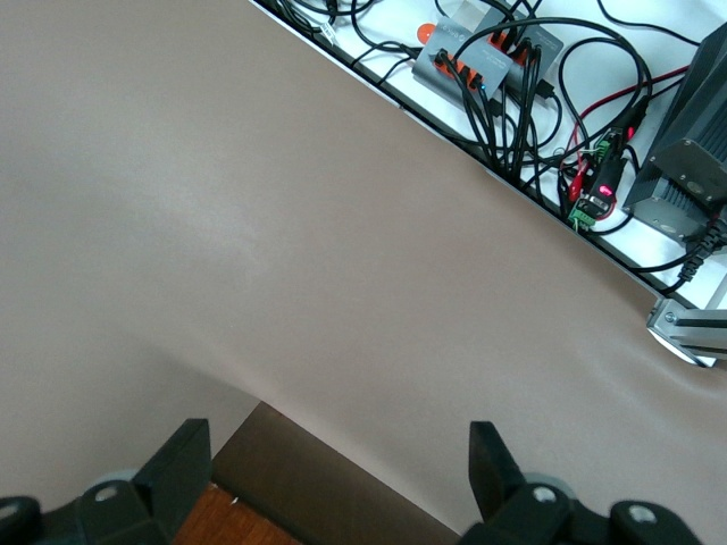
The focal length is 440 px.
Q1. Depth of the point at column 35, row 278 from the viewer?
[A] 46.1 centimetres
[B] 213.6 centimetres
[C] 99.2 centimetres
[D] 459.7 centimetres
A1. [A] 46.1 centimetres

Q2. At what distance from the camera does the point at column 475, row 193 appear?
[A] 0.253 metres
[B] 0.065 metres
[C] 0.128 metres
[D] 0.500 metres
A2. [D] 0.500 metres

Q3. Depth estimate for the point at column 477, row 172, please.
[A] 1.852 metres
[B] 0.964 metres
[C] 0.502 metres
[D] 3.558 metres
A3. [C] 0.502 metres

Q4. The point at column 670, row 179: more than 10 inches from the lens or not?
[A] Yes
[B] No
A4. [A] Yes

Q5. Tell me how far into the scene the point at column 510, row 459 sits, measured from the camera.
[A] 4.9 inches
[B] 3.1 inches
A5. [A] 4.9 inches

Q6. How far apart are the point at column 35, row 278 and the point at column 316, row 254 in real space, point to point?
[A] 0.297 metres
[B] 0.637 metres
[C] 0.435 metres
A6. [A] 0.297 metres

